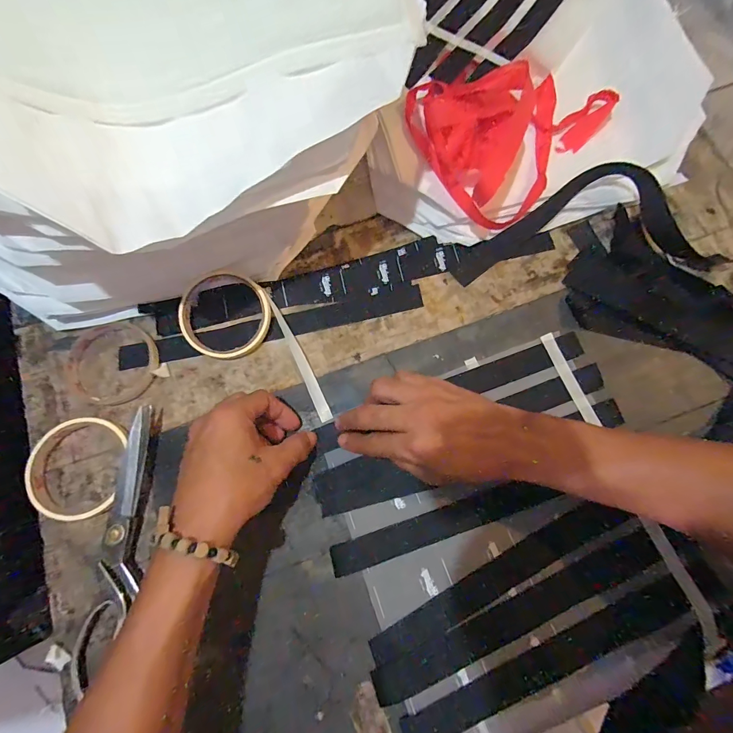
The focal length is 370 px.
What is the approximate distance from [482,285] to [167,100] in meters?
0.314

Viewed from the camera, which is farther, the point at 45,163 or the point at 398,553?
the point at 398,553

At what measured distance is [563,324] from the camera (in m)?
0.370

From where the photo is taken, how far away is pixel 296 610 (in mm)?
310

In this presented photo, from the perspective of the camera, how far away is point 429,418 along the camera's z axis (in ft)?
0.923

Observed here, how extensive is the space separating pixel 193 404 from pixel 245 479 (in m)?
0.141

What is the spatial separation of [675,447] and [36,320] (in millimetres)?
587

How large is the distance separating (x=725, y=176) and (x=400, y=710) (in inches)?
23.25

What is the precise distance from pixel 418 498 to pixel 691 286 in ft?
1.114

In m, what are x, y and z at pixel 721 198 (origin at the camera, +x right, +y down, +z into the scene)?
(0.372, -0.176, 0.383)

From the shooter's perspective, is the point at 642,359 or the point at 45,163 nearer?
the point at 45,163

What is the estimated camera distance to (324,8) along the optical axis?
25.6 cm

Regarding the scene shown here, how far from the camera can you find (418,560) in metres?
0.316

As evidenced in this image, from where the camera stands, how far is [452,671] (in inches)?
11.31

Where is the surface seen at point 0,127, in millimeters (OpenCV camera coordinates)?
(-231, -151, 231)

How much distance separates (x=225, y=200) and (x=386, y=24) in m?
0.160

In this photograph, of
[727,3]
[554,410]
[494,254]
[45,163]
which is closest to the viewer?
[45,163]

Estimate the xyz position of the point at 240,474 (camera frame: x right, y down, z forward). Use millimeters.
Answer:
(-88, 75, 254)

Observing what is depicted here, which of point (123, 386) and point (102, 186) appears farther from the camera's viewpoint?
point (123, 386)

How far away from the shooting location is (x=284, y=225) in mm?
369

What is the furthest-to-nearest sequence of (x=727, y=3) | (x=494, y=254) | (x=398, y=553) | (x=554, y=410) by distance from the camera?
(x=727, y=3)
(x=494, y=254)
(x=554, y=410)
(x=398, y=553)

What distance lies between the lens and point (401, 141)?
38.0cm

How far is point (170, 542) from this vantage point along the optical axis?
221 millimetres
